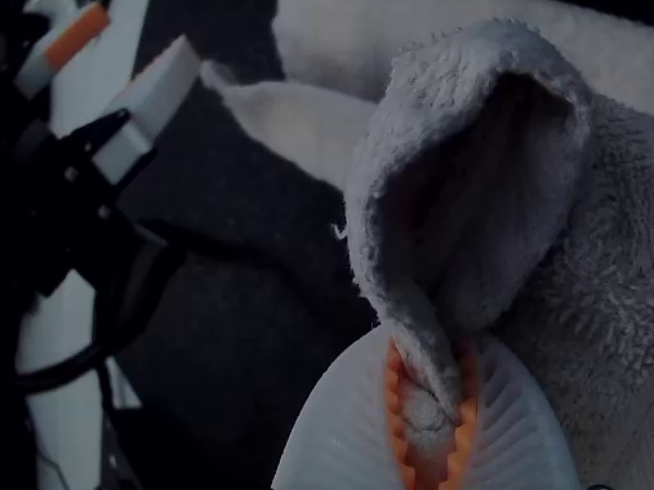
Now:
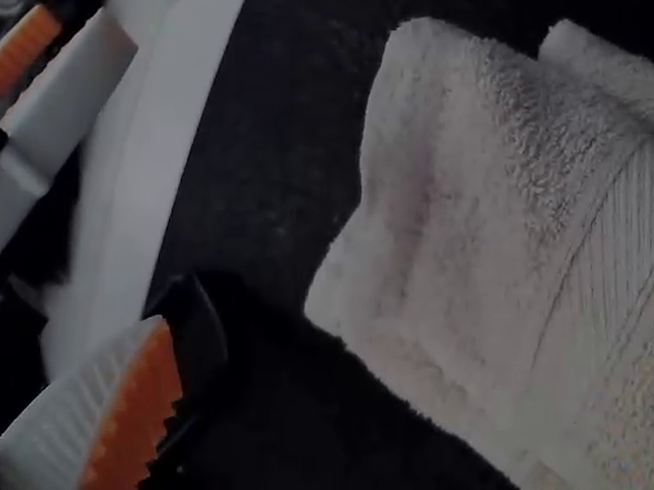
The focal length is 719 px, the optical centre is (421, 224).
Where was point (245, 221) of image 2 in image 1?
[161, 172]
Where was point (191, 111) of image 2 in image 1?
hidden
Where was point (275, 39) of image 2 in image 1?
[170, 39]
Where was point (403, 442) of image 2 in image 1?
[269, 272]
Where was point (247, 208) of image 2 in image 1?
[161, 163]
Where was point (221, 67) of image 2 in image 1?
[136, 74]
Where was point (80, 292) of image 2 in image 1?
[47, 310]
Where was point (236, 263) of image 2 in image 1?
[157, 206]
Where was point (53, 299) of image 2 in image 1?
[25, 333]
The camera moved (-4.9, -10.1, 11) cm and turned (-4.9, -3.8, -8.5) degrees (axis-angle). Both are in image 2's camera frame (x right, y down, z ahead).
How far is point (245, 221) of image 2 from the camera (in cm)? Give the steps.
Match in image 1: (161, 172)
Lens distortion: too large to triangulate
Depth ≈ 37.4 cm
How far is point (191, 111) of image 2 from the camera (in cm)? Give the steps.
Match in image 1: hidden, so can't triangulate
Depth ≈ 48.6 cm
